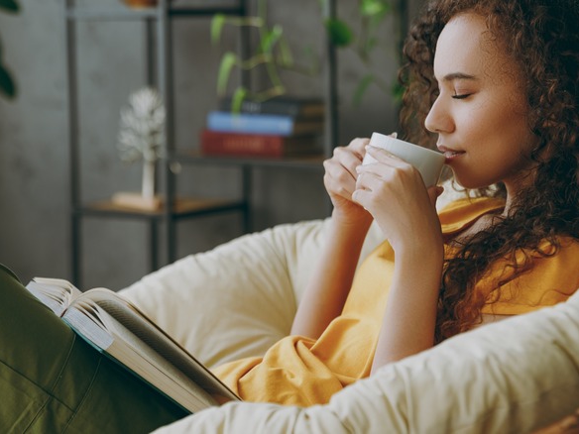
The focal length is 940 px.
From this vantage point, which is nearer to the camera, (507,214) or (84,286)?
(507,214)

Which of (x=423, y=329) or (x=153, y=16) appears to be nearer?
(x=423, y=329)

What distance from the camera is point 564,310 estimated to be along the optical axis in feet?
2.89

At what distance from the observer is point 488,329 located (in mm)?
878

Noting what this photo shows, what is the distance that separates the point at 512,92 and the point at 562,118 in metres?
0.07

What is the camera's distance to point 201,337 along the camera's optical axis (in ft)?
5.20

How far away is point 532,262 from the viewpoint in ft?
3.64

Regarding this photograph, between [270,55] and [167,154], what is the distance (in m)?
0.43

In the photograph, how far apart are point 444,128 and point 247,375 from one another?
0.41 metres

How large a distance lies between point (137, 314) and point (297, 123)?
1.52 meters

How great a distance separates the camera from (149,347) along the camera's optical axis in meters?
1.06

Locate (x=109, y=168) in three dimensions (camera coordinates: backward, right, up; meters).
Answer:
(-3.13, -0.60, 0.16)

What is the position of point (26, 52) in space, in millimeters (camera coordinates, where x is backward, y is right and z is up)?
(-3166, -885, 555)

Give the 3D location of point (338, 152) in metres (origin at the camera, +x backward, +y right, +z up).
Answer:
(-1.28, 0.07, 0.09)

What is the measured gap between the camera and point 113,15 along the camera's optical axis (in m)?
2.67

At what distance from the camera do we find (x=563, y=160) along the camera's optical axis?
1.17 metres

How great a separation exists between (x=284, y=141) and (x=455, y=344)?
1.68 meters

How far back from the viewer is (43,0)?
10.2 ft

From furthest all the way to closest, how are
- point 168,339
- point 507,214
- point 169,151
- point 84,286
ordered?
point 84,286
point 169,151
point 507,214
point 168,339

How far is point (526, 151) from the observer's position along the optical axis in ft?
3.88

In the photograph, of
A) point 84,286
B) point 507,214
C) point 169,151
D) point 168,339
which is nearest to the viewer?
point 168,339

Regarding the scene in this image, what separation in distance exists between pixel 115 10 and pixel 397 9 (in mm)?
800

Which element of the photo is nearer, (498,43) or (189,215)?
(498,43)
